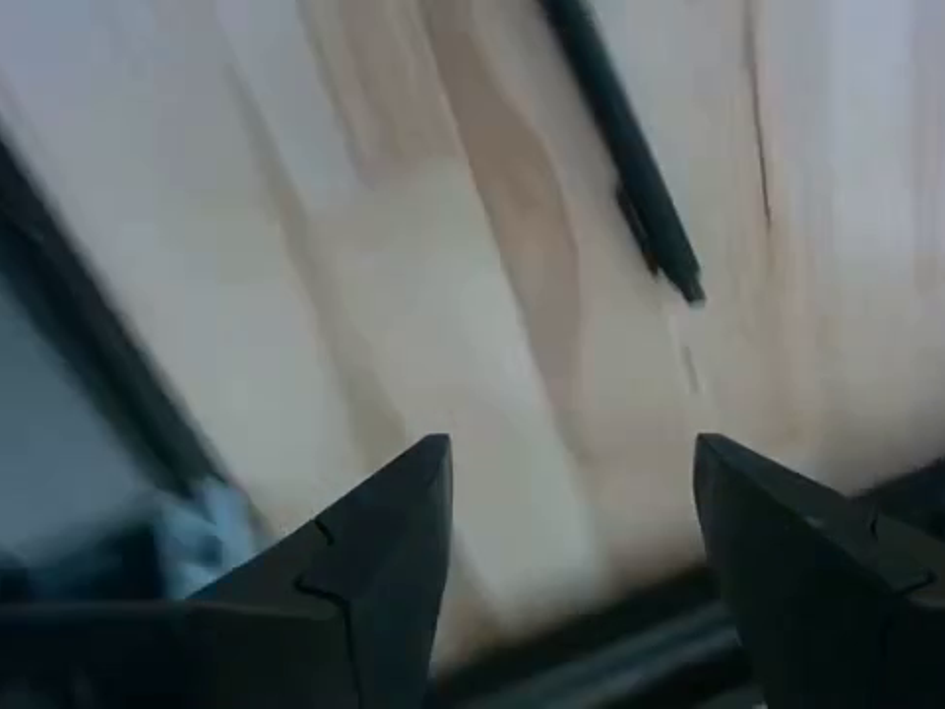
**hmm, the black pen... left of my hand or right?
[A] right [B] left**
[A] right

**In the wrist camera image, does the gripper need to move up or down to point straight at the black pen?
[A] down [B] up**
[B] up

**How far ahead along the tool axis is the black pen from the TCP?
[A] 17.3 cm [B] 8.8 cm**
[B] 8.8 cm

